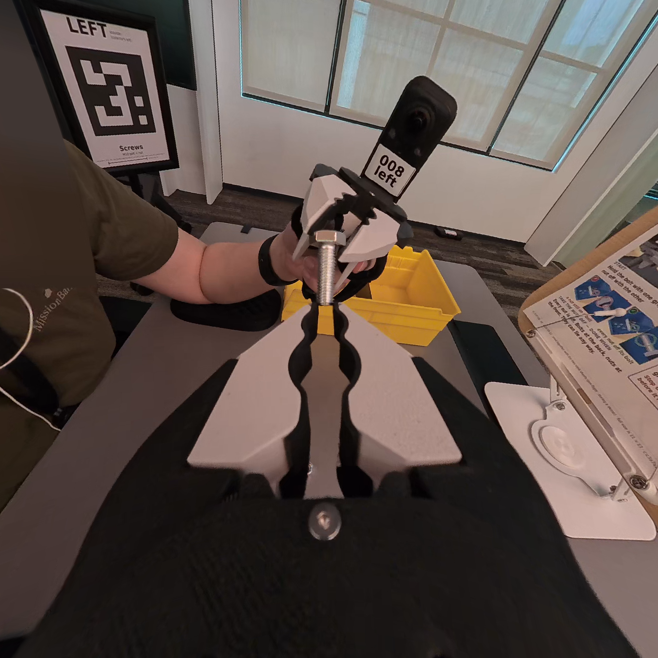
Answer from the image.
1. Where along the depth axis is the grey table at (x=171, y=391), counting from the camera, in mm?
376 mm
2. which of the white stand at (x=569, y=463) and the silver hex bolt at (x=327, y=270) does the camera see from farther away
the white stand
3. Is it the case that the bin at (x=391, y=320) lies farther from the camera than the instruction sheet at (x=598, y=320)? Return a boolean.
true
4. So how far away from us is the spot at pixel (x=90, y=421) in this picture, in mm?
331 mm
